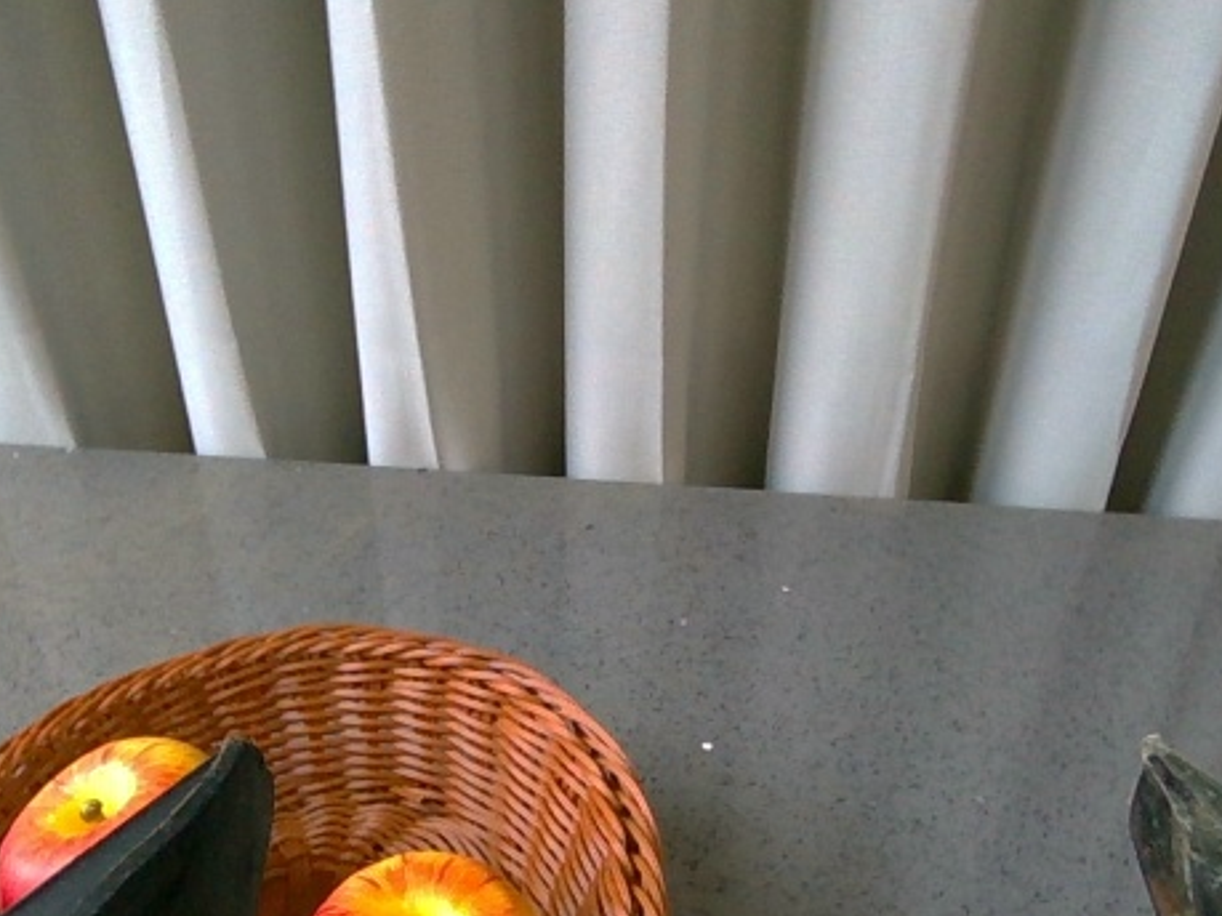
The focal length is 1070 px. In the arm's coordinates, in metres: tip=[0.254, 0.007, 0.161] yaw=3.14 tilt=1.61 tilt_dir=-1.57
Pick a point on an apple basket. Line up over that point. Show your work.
Apple basket: pixel (403, 741)
Spot straight below the gripper: below the picture
Offset right in the picture ≈ -0.076 m
Offset up in the picture ≈ 0.250 m
Picture right, in the arm's axes = (cos(yaw), sin(yaw)) = (cos(3.14), sin(3.14)) = (-1.000, 0.002)
Picture up, in the arm's axes = (-sin(yaw), cos(yaw)) = (-0.002, -1.000)
Move = offset right * picture right + offset up * picture up = -0.076 * (-1.000, 0.002) + 0.250 * (-0.002, -1.000) = (0.075, -0.250) m
New position = tip + move = (0.254, 0.007) + (0.075, -0.250) = (0.329, -0.243) m
Distance to move = sqrt(0.075^2 + (-0.250)^2) = 0.261 m
Already lined up (within 0.02 m)? 0.261 >= 0.02, so no
